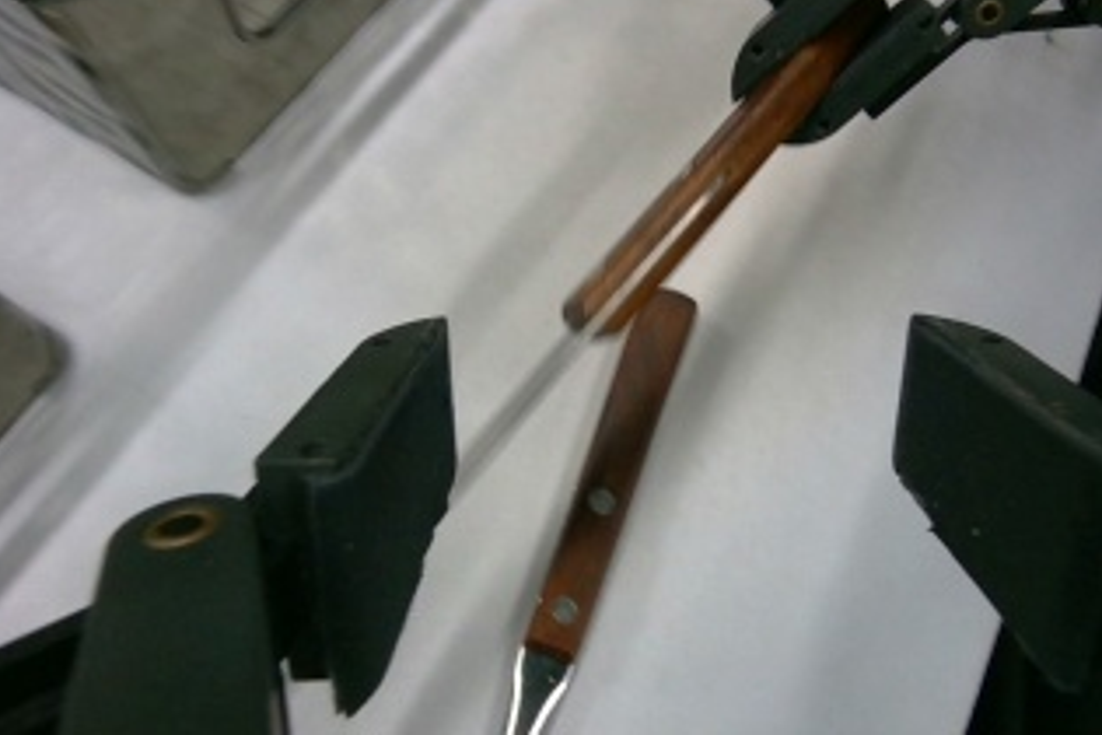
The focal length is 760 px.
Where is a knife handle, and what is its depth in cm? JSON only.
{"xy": [662, 323], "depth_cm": 20.8}
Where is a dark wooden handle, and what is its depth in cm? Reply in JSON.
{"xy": [760, 124], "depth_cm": 15.1}
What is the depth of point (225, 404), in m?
0.194
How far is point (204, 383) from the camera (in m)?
0.195
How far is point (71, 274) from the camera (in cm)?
20.1
